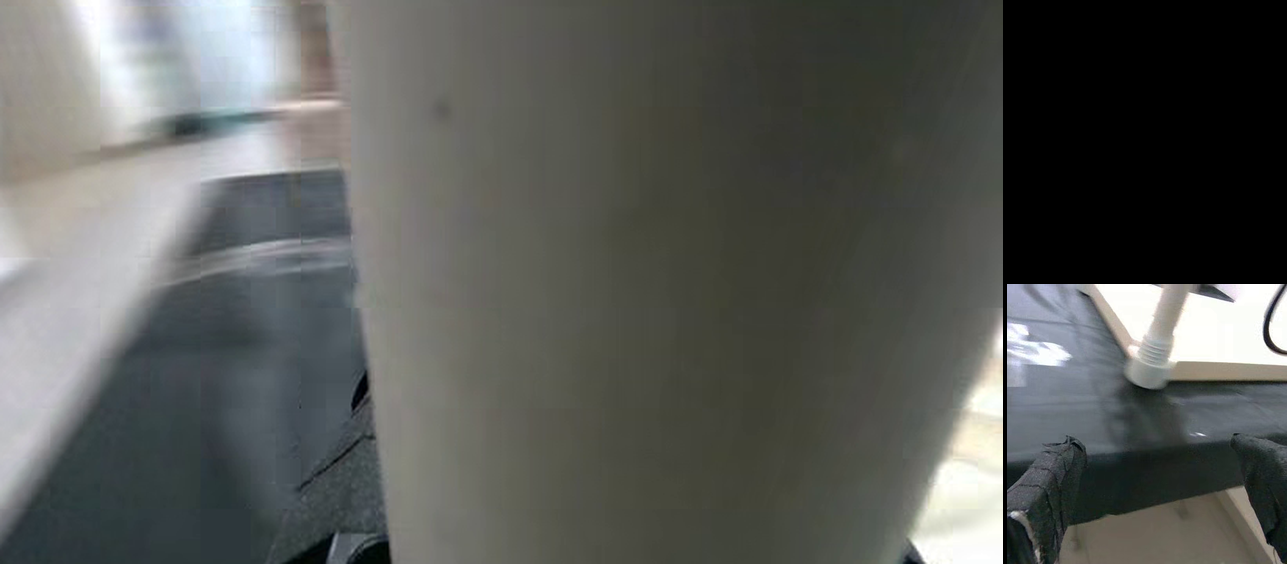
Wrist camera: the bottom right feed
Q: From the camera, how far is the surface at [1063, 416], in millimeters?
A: 212
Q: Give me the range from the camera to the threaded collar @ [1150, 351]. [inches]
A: 10.1
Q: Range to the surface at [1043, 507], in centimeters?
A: 6.4
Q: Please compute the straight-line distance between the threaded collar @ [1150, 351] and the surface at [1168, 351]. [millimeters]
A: 20
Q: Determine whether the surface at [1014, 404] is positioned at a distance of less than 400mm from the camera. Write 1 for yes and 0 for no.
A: 1
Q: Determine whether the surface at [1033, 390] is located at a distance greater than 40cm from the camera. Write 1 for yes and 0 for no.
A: 0
